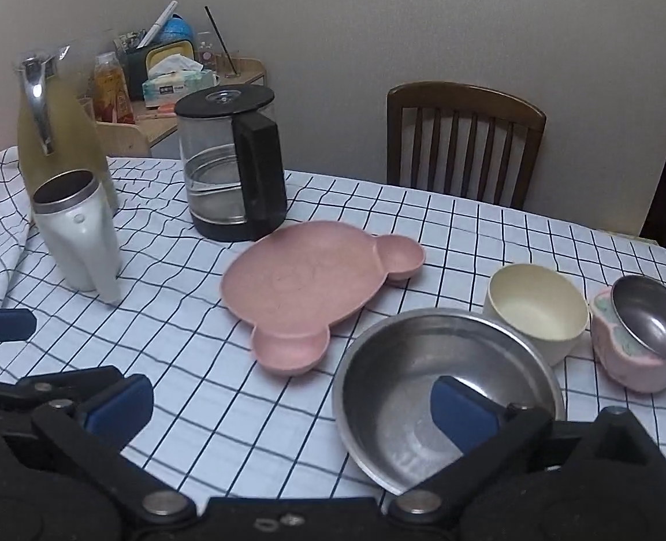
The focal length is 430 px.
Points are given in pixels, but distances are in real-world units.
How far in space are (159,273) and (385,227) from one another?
31.0 cm

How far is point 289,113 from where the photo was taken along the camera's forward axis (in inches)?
52.58

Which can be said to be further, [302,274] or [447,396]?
[302,274]

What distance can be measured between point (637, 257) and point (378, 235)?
429mm

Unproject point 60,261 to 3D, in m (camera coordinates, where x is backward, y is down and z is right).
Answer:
(-0.451, -0.013, -0.332)

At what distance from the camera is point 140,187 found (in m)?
0.69

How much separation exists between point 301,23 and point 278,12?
0.08 metres

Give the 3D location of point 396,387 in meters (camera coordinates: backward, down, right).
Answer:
(-0.383, 0.106, 0.059)

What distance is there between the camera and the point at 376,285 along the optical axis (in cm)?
46.5

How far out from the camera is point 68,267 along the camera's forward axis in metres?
0.45

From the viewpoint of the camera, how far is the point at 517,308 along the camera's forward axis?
0.46m

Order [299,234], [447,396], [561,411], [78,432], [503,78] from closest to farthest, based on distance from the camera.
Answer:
[78,432] → [447,396] → [561,411] → [299,234] → [503,78]

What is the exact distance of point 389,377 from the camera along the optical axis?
38.0 cm

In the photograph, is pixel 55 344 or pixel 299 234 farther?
pixel 299 234

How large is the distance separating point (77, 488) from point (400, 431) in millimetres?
338

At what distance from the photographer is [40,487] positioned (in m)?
0.05

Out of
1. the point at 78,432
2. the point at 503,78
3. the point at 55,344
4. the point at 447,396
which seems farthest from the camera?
the point at 503,78

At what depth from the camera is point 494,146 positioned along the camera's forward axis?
1.20 m

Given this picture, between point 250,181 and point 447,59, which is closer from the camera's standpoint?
point 250,181

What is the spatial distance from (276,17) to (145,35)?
39.9 cm

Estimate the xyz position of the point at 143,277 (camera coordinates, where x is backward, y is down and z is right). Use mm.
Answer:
(-508, 8, -239)

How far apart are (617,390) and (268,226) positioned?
47.6 cm

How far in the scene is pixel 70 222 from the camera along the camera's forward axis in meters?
0.41
